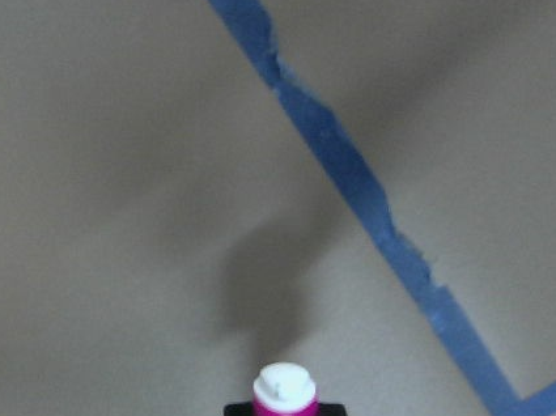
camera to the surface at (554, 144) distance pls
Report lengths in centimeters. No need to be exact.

16 centimeters

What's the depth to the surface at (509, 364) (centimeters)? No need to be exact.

18 centimeters

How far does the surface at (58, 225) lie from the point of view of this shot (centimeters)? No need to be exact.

16 centimeters

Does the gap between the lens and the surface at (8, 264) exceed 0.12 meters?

Yes

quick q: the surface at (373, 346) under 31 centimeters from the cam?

Yes

